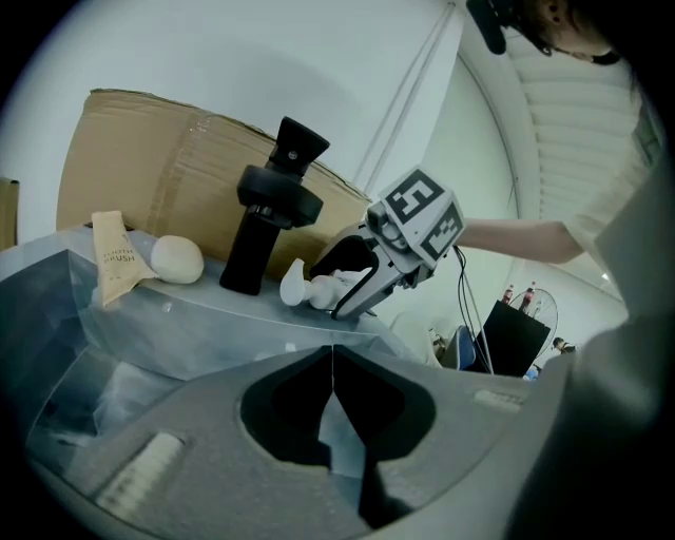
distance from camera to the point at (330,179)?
~24.0cm

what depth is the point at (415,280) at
~18.0cm

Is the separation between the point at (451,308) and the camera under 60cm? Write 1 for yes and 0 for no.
0

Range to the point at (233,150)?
~17.0cm

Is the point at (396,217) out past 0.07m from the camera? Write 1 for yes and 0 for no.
1

